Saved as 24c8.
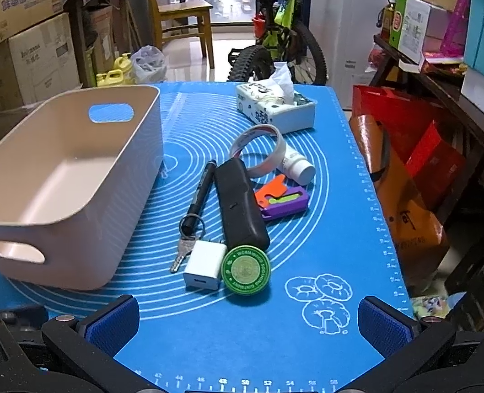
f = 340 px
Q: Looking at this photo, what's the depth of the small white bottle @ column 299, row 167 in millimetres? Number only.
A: 458
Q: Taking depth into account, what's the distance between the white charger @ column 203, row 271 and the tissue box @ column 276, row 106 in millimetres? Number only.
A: 331
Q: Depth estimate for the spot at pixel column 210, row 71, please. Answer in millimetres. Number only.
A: 2192
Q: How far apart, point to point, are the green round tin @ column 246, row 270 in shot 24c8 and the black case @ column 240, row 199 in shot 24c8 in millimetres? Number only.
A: 103
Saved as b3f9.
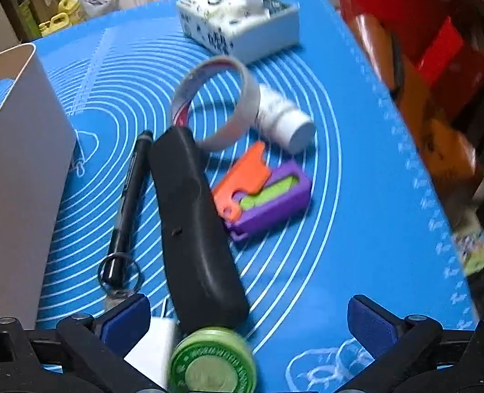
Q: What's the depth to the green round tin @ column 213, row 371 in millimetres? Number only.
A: 165
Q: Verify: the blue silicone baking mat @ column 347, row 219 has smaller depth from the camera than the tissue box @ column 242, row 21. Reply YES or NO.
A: YES.
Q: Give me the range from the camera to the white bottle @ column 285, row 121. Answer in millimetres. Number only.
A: 258
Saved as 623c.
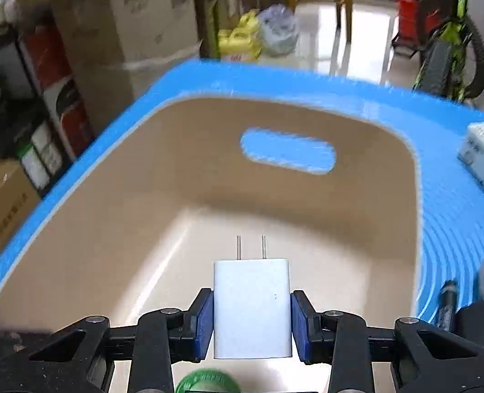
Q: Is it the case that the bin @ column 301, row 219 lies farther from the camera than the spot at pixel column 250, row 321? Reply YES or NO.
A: YES.
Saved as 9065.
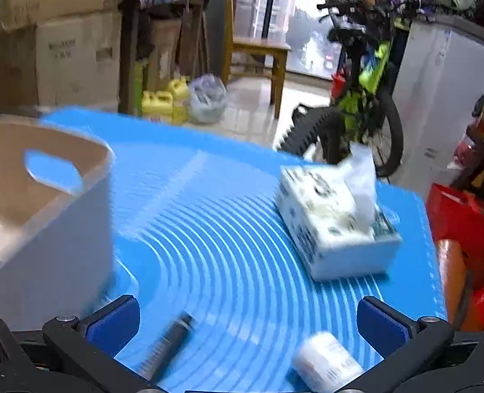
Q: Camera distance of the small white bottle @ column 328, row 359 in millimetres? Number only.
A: 205
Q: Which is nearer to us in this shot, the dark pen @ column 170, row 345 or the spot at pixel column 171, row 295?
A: dark pen @ column 170, row 345
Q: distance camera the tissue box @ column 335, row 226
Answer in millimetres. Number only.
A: 305
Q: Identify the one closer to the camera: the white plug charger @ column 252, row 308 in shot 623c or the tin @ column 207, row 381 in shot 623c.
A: white plug charger
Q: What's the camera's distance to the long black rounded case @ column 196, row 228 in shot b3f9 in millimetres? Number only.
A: 211
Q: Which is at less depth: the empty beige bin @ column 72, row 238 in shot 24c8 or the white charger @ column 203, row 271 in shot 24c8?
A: empty beige bin
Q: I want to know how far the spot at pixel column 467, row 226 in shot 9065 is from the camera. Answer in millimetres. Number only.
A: 791
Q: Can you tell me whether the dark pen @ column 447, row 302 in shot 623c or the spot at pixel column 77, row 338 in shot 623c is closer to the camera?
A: spot at pixel column 77, row 338 in shot 623c
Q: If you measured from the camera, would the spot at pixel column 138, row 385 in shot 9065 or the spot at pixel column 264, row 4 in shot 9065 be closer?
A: spot at pixel column 138, row 385 in shot 9065
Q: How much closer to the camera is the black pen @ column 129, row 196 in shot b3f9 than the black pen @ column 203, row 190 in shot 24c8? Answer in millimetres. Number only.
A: 189
